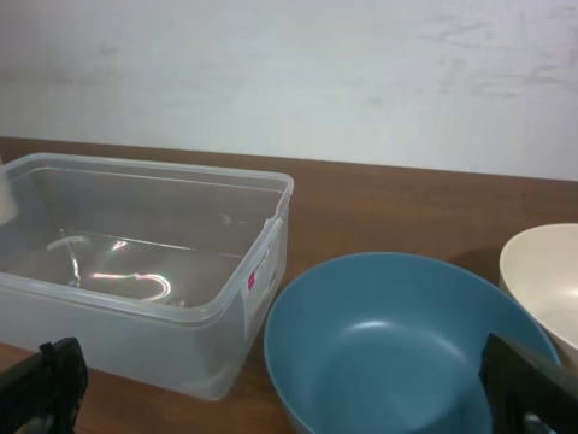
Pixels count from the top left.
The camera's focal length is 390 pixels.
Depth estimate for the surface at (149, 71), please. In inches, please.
25.3 in.
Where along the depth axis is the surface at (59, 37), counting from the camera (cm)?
65.4 cm.
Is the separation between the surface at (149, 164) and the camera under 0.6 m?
Yes.
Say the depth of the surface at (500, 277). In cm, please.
28.7 cm.
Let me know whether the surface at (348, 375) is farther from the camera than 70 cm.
No.
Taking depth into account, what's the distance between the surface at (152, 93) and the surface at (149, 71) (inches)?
1.4 in.
